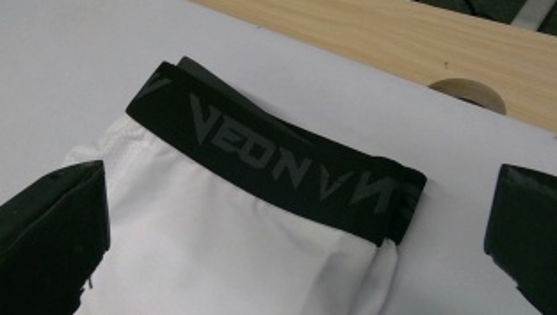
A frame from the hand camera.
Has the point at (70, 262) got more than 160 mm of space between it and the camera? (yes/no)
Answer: no
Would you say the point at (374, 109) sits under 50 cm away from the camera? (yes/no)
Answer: yes
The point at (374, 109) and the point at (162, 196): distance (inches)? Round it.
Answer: Around 5 in.
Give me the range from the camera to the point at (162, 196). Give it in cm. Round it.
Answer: It's about 20 cm away.
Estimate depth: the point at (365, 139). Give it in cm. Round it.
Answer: 22 cm.
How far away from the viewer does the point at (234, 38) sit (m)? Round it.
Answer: The depth is 0.29 m.
